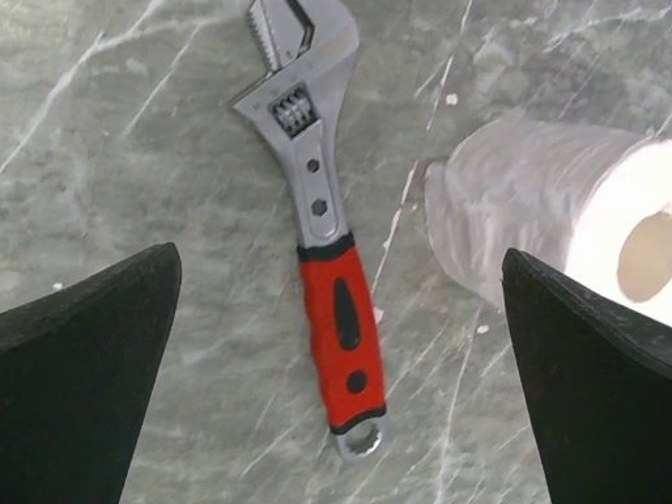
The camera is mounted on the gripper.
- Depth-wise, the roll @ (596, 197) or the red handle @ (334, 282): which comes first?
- The roll.
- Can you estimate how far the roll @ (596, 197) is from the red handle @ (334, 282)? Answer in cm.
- About 12.8 centimeters.
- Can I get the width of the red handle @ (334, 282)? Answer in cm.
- About 3.4 centimeters.
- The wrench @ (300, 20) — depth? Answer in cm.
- About 24.5 centimeters.
